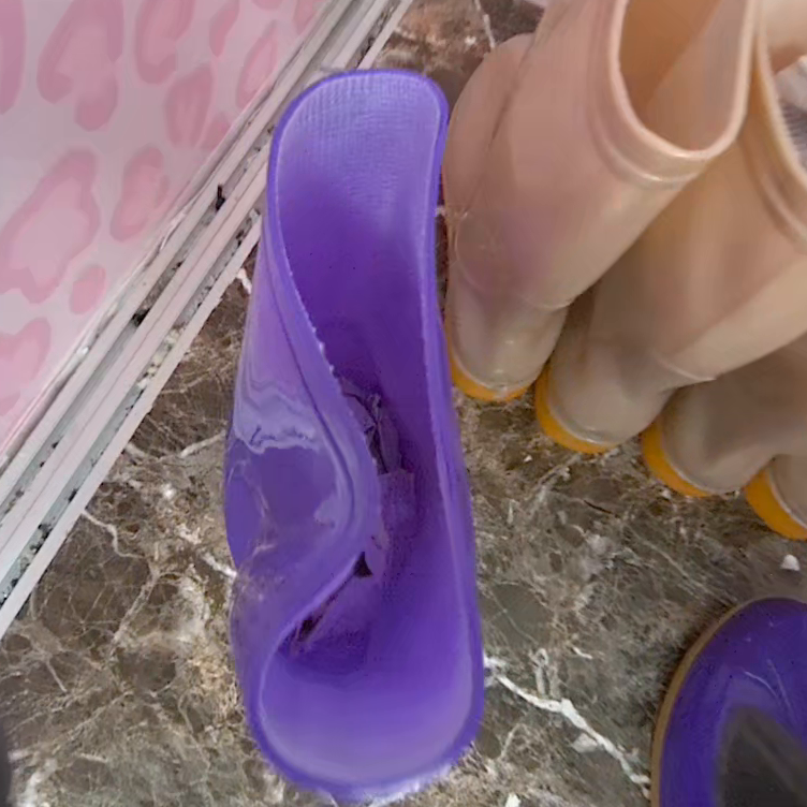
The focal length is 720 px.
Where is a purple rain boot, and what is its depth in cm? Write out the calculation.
Position in the image: (349, 522)
Opposite edges: (320, 82), (366, 799)
Size in the image = sqrt((366 - 320)^2 + (799 - 82)^2) = 718 px
Physical size ≈ 14.8 cm
Distance from the camera = focal length * physical size / size in the image = 720 * 14.8 / 718 = 14.8 cm
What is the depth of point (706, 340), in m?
0.255
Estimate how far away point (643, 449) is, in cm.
42.8
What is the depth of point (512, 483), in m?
0.423
